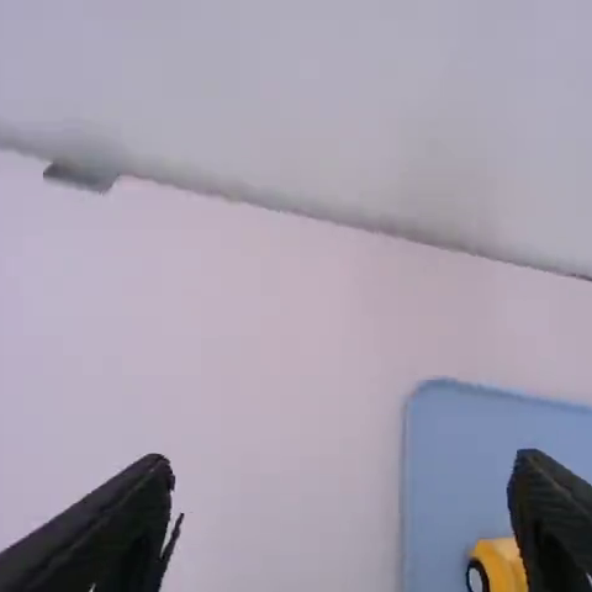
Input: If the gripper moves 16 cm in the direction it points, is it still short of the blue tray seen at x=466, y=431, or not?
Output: yes
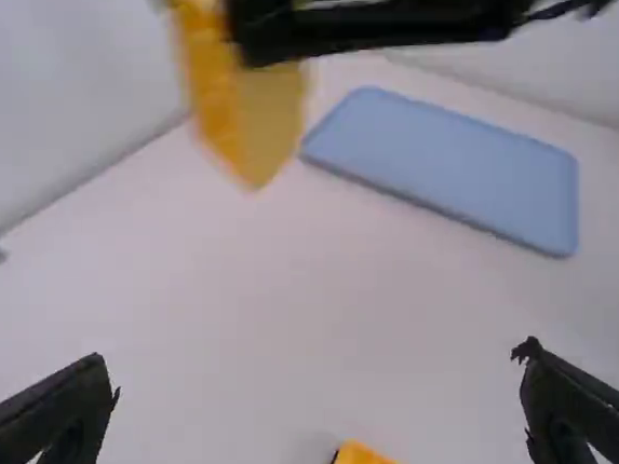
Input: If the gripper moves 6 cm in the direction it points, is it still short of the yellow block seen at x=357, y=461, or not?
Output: yes
